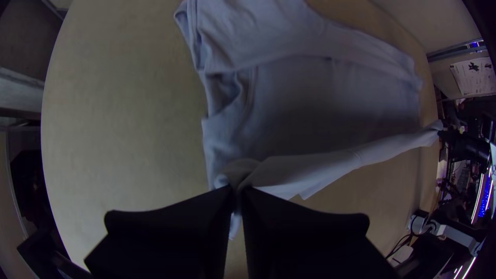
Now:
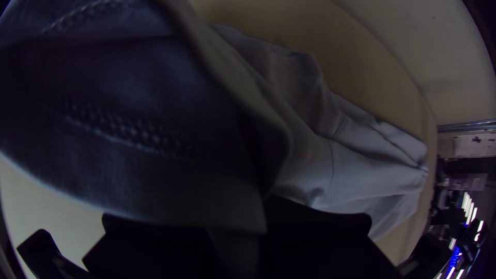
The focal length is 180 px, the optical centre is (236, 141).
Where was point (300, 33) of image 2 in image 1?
out of view
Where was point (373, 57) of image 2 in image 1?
out of view
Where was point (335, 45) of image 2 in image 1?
out of view
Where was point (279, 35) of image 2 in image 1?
out of view
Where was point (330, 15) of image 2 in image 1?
out of view
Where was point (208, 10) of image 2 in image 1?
out of view
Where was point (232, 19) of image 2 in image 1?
out of view
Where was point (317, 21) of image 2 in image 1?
out of view
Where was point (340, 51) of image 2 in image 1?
out of view
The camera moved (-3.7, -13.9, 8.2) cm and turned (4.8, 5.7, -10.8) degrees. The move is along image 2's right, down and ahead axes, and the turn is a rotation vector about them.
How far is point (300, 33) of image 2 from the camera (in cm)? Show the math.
Match in image 1: out of view, so can't triangulate
Depth ≈ 16.5 cm
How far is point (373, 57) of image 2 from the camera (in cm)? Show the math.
Match in image 1: out of view, so can't triangulate
Depth ≈ 21.8 cm
